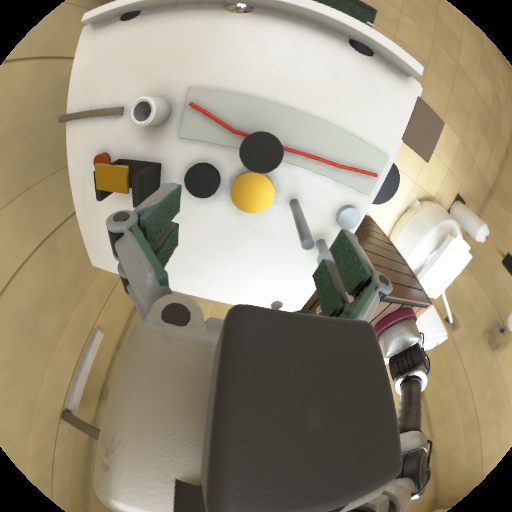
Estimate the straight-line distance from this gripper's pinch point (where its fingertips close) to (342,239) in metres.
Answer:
0.06

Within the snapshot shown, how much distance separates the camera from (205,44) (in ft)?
0.46

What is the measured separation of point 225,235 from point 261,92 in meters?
0.25

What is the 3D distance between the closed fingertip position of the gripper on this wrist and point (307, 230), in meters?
0.11

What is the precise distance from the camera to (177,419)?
0.03 meters

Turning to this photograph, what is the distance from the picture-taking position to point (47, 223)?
1.232 ft

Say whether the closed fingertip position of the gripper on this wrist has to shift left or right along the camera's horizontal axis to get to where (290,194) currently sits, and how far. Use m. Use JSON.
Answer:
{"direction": "right", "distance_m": 0.054}

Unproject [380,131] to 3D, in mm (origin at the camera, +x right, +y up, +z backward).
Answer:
(192, 192, -208)

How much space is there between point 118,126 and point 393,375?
0.91 metres

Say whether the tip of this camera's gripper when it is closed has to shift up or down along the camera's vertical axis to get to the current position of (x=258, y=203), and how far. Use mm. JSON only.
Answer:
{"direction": "up", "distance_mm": 67}

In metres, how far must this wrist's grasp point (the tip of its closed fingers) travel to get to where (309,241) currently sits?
0.10

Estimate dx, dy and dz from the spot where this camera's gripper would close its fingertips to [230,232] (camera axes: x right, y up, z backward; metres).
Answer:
(-0.046, 0.028, -0.206)

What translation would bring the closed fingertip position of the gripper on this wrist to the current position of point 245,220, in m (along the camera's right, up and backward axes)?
(-0.018, 0.046, -0.190)

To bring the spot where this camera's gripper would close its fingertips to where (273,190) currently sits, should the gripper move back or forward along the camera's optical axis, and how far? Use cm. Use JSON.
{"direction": "forward", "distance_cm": 14.0}

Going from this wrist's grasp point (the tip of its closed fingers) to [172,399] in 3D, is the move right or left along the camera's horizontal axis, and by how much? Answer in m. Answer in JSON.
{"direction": "left", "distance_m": 0.018}

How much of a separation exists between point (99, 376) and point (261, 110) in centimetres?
148.3

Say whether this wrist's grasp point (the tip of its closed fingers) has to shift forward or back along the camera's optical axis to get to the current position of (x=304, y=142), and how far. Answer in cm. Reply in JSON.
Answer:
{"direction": "forward", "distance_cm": 9.7}

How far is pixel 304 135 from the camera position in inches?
8.90

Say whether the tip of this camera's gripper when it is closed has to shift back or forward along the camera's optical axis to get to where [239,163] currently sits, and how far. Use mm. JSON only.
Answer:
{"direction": "forward", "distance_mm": 126}

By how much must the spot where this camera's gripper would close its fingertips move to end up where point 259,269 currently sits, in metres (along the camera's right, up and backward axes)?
(0.007, -0.043, -0.263)
